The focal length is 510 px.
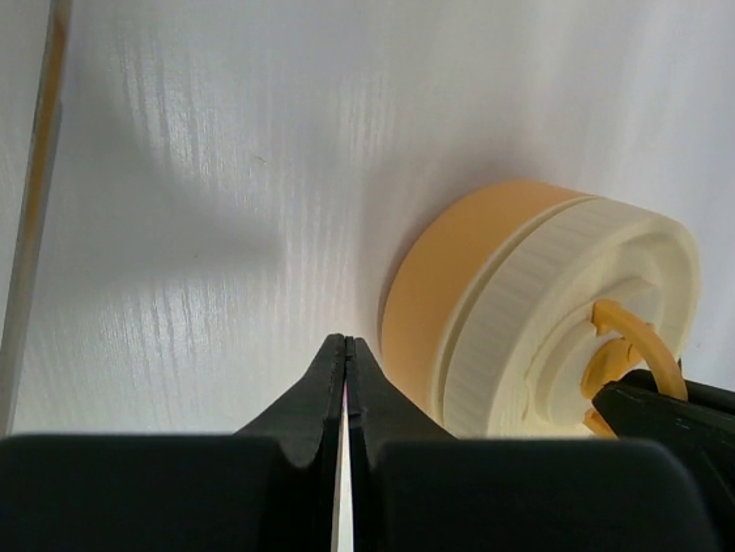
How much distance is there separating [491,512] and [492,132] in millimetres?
189

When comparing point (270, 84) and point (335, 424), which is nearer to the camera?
point (335, 424)

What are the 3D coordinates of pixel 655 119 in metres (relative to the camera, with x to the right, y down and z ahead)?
(0.144, -0.078, 0.257)

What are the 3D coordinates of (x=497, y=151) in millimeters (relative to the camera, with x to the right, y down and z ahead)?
(52, -50, 207)

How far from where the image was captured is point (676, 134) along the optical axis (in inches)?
10.68

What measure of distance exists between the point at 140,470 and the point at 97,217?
0.124 meters

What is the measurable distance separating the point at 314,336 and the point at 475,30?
12.4cm

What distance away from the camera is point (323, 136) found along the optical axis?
0.536 ft

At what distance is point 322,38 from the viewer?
151mm

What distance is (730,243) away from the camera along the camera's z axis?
0.361 metres

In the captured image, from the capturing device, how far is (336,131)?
0.165m

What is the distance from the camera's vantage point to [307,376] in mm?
109

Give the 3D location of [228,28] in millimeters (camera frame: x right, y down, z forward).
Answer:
(-37, -66, 136)

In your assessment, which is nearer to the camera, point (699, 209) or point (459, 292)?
point (459, 292)

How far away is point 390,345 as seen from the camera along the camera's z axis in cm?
20.0

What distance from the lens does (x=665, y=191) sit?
288 mm

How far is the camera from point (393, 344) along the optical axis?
19.8 centimetres

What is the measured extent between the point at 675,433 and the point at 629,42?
0.168 meters

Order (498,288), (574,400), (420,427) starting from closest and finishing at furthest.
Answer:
(420,427) → (498,288) → (574,400)

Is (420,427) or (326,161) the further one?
(326,161)

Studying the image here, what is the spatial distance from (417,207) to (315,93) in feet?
0.198

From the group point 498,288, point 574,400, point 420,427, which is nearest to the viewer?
point 420,427

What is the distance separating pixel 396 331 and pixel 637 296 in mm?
84
